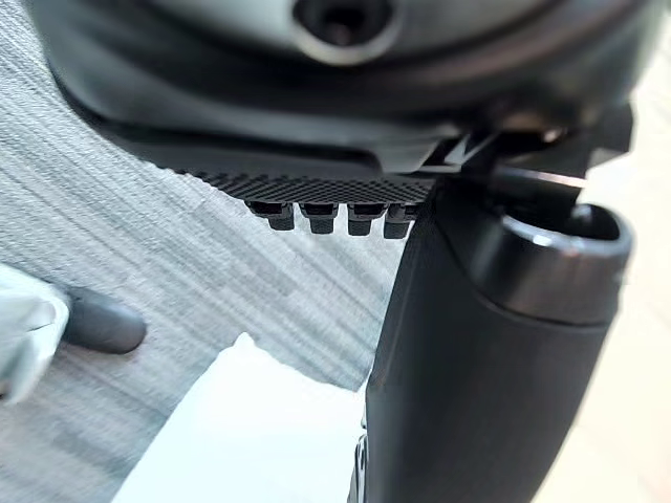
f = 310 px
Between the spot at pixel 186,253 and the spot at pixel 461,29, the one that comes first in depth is the spot at pixel 461,29.
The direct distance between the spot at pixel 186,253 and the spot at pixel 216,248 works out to 1.7 inches.
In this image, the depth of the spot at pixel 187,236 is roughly 19.2 inches.
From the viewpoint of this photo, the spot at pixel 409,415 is 2.6 inches away.
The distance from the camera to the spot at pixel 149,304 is 17.9 inches.
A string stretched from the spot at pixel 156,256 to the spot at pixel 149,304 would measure 2.8 inches.
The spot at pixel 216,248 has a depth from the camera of 19.9 inches.
